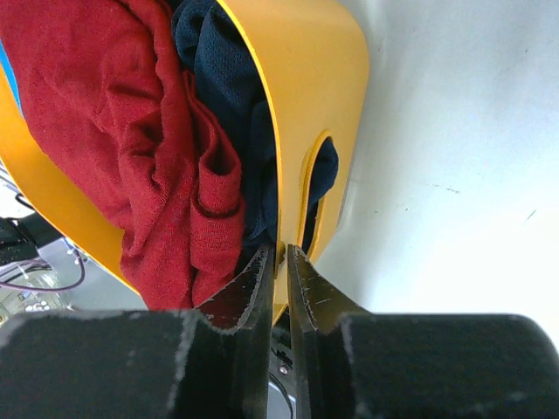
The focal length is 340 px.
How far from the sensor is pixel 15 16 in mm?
238

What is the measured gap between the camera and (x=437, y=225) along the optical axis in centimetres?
22.8

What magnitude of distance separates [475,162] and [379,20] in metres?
0.097

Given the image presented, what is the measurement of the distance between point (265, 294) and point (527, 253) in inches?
7.02

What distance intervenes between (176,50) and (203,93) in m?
0.039

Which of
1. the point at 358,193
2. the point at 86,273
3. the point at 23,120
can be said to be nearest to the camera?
the point at 358,193

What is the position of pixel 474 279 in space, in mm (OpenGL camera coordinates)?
(131, -50, -230)

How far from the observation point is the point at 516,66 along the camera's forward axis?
0.546 ft

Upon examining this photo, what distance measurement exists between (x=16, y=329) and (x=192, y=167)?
0.118m

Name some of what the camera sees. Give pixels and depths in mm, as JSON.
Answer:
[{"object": "yellow tub", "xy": [314, 78], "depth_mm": 142}]

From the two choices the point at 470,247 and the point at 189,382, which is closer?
the point at 189,382

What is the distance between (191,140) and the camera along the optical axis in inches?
5.98

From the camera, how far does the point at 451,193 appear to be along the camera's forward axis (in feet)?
0.698

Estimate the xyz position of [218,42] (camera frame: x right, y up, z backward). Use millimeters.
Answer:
(-26, 69, -144)

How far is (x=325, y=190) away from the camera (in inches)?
6.76

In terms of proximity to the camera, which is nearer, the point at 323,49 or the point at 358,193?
the point at 323,49

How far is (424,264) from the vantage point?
247mm

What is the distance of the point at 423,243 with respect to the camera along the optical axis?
9.44 inches
